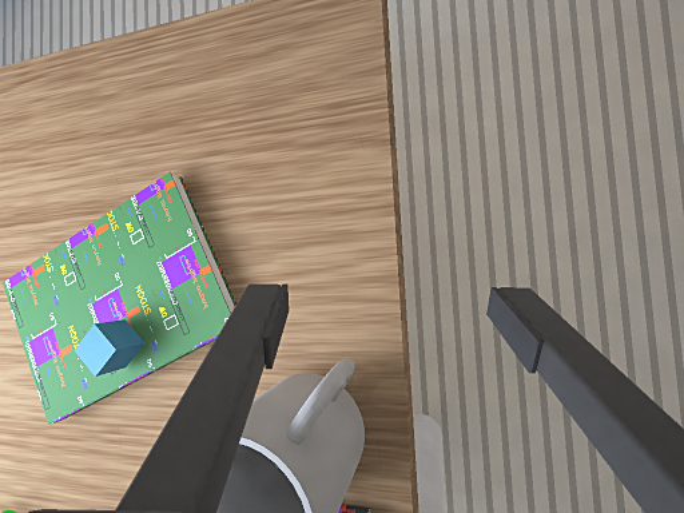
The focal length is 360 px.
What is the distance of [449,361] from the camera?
83.3 cm

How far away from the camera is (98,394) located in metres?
0.304

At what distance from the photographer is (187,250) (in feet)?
0.948

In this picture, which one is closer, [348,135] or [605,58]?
[348,135]

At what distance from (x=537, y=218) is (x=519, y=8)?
0.489m

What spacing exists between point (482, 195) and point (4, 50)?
1.648 m

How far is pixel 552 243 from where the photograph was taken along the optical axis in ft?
2.597

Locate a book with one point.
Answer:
[120,279]

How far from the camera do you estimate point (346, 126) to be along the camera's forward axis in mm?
276

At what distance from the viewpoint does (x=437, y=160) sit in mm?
862

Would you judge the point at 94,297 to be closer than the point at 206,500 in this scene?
No

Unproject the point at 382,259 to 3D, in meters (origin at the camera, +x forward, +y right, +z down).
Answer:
(0.264, 0.030, 0.002)

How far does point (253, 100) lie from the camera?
29.7 cm

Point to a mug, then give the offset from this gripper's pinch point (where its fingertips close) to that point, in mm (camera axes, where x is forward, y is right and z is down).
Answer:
(297,456), offset (36, -38, 78)

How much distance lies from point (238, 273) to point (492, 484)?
0.818 m

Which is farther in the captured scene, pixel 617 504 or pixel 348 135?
pixel 617 504

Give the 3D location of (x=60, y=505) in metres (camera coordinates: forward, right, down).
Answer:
(0.325, -0.254, 0.225)

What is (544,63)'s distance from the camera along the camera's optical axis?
814 millimetres

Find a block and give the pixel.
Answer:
[108, 346]

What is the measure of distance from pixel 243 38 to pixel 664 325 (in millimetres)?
913
